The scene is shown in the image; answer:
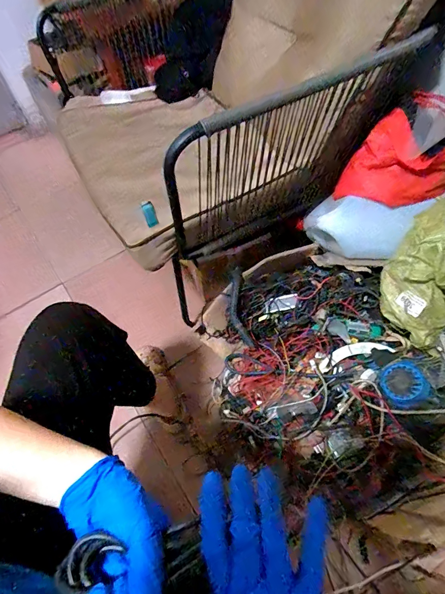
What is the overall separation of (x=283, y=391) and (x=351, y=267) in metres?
0.352

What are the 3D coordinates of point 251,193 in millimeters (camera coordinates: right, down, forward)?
(65, -232, 782)

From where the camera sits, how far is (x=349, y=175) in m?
0.812

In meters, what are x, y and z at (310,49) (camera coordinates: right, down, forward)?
(0.199, -0.560, 0.789)

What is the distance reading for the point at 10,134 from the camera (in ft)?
5.863

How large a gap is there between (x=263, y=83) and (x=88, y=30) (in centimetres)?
59.3

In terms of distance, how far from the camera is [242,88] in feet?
3.029

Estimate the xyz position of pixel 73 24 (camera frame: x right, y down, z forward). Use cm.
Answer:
(-43.0, -78.8, 100.6)

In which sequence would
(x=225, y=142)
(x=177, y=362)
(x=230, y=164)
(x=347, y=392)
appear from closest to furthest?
(x=225, y=142) < (x=230, y=164) < (x=347, y=392) < (x=177, y=362)

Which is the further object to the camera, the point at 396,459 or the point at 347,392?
the point at 347,392

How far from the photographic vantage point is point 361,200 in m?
0.803

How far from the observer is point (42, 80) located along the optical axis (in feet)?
4.724

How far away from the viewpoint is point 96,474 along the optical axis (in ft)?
1.010

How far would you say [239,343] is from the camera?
92.5cm

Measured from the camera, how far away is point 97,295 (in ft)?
4.185

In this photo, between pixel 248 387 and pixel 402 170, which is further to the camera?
pixel 248 387

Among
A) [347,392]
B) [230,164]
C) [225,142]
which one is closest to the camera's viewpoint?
[225,142]

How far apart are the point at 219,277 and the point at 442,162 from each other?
597mm

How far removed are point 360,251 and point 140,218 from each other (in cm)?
53.2

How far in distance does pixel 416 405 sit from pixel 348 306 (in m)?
0.277

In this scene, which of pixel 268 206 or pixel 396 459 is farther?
pixel 268 206

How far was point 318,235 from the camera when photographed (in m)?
0.873

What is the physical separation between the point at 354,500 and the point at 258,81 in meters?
1.000
